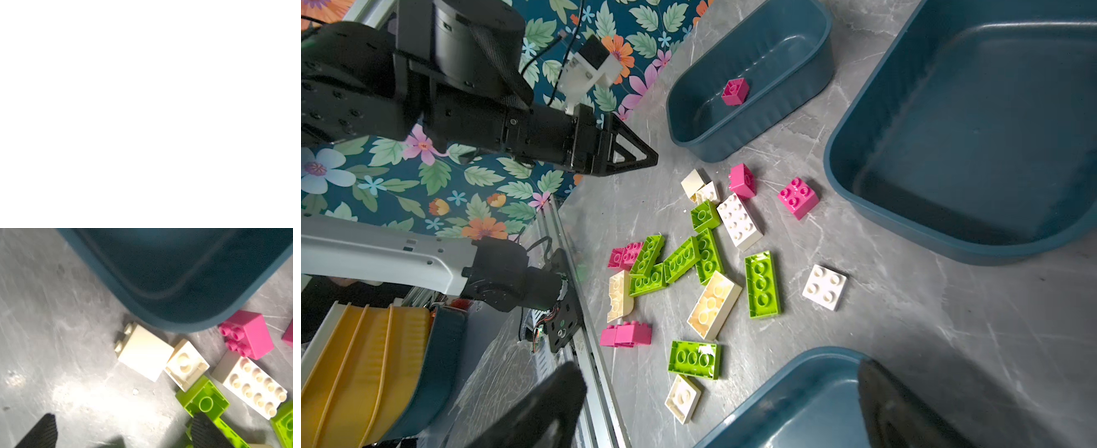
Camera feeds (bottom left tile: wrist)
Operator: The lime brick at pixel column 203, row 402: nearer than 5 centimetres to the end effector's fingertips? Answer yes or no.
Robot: No
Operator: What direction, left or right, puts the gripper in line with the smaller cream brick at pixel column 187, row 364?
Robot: right
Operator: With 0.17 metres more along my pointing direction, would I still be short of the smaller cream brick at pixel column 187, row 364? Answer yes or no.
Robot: No
